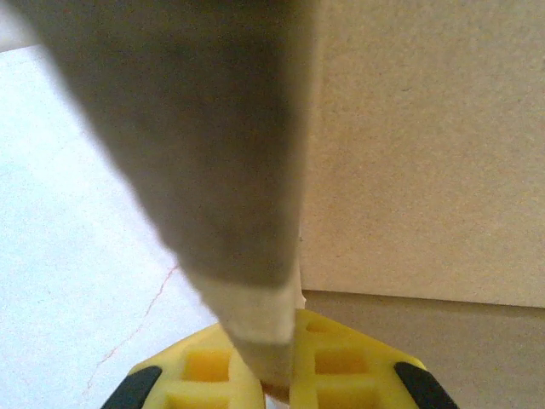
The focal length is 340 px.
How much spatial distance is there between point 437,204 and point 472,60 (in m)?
0.045

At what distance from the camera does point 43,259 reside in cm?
18.7

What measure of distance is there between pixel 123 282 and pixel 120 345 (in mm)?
32

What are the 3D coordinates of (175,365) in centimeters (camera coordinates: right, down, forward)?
(-1.9, 3.1, 6.4)

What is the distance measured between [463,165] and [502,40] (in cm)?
3.3

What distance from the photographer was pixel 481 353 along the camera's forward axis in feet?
0.461

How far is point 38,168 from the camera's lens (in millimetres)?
231

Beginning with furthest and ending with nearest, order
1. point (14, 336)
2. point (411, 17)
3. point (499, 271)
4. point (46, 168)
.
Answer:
point (46, 168) > point (14, 336) > point (499, 271) > point (411, 17)

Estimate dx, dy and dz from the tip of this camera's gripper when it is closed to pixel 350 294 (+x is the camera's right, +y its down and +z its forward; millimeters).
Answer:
(34, 7, 62)

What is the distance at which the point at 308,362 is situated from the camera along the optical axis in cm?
6.5

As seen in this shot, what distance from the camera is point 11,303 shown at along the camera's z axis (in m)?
0.173

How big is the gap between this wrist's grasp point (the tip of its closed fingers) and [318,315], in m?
0.013

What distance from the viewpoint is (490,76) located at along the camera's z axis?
0.067 m

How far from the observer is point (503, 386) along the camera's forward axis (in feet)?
0.436

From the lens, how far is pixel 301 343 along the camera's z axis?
2.83 inches

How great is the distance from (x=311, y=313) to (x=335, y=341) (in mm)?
17

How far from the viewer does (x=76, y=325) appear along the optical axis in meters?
0.163

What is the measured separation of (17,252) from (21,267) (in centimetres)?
1.2

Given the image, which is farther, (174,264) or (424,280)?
(174,264)

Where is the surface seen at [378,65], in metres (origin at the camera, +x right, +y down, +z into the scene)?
(0.022, -0.029, 0.069)

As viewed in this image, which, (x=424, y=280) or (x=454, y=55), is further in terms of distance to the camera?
(x=424, y=280)

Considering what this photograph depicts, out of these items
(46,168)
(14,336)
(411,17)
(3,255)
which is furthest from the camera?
(46,168)

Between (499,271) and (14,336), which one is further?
(14,336)

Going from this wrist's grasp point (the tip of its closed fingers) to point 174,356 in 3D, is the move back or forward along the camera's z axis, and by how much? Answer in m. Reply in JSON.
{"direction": "back", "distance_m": 0.026}

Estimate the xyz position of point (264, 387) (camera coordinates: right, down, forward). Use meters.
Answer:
(-0.002, 0.035, 0.063)

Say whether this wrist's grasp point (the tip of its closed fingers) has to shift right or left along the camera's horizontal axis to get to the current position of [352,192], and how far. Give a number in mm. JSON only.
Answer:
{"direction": "right", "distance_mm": 22}

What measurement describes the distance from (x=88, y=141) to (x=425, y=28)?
0.244 m
